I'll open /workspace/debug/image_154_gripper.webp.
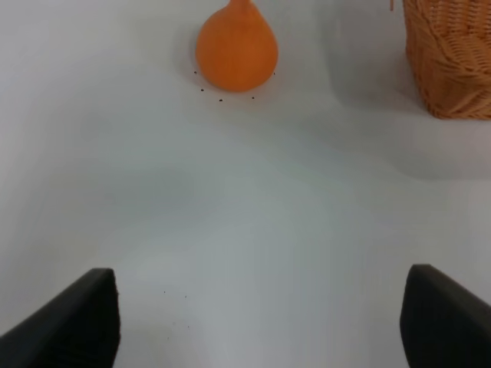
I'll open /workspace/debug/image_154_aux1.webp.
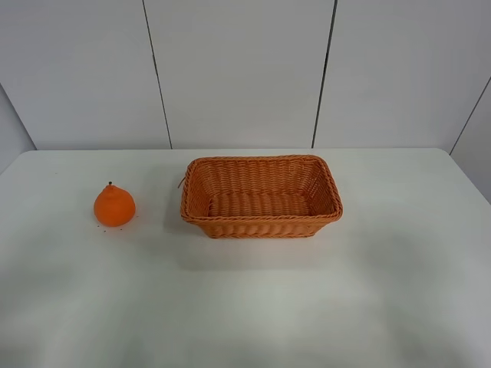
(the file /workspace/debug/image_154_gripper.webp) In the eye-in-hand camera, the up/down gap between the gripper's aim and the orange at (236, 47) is 24 millimeters up.
